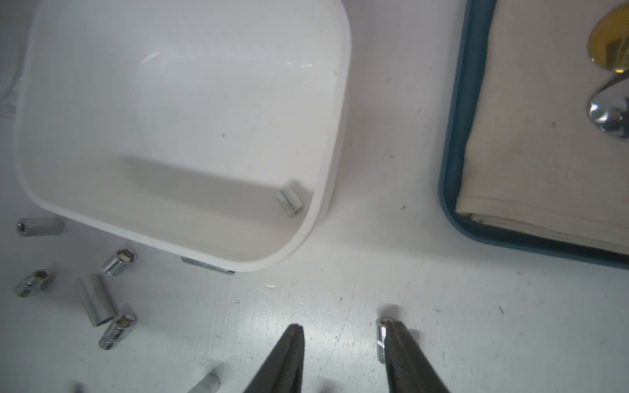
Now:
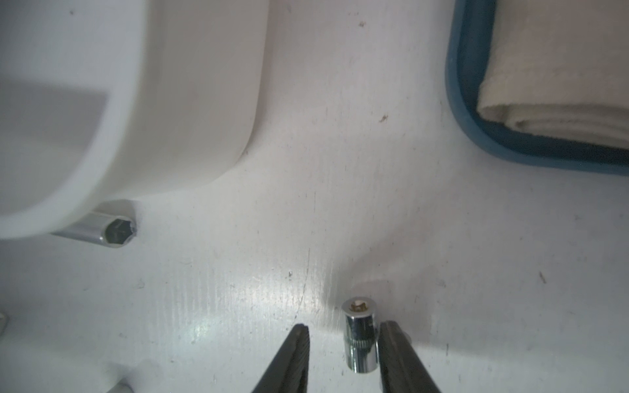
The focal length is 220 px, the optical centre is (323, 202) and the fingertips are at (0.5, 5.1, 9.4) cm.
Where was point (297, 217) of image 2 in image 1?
[348, 262]
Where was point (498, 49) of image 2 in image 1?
[464, 183]
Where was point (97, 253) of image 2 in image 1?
[210, 277]
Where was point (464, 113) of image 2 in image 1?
[447, 211]
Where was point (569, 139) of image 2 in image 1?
[506, 230]
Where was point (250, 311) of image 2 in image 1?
[312, 323]
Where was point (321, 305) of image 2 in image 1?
[361, 321]
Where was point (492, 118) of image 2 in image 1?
[463, 214]
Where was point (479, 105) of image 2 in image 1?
[456, 209]
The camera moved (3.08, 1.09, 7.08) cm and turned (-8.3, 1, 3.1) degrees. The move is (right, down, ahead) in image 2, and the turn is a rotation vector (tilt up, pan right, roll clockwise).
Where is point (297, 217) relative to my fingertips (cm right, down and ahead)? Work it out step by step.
Match in image 1: (348, 262)
Lens distortion: small
With the camera's turn undone = (348, 262) rotated by (8.3, -1, -3.1) degrees = (346, 227)
Disparity in x = 346 - 297 = 49 px
Pixels from centre = 346 - 323 = 23 px
Depth = (focal length · move right - pixels from centre · move ahead) / disparity = (220 · 3.08 - 23 · 7.08) / 49 = (677.6 - 162.84) / 49 = 514.76 / 49 = 10.5 cm
Right of the camera = (x - centre x) · depth / focal length = (297 - 323) · 10.5 / 220 = -1.2 cm
Down from the camera = (y - centre y) · depth / focal length = (217 - 202) · 10.5 / 220 = 0.7 cm
From the fingertips = (right, down, depth) - fingertips = (-1.2, 0.7, 10.5) - (0.5, 5.1, 9.4) = (-1.7, -4.4, 1.1) cm
Is that point where the fingertips would close? no
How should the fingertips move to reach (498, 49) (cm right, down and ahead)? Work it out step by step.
Match in image 1: (464, 183)
Lens distortion: small
With the camera's turn undone = (464, 183) rotated by (8.3, -1, -3.1) degrees = (460, 143)
Disparity in y = 143 - 49 = 94 px
Pixels from centre = 143 - 202 = -59 px
Depth = (focal length · move down - pixels from centre · move ahead) / disparity = (220 · 1.09 - (-59) · 7.08) / 94 = (239.8 - (-417.72)) / 94 = 657.52 / 94 = 7.0 cm
Right of the camera ≈ 5.6 cm
Down from the camera ≈ -4.6 cm
From the fingertips = (right, down, depth) - fingertips = (5.6, -4.6, 7.0) - (0.5, 5.1, 9.4) = (5.1, -9.7, -2.4) cm
Is that point where the fingertips would close? no
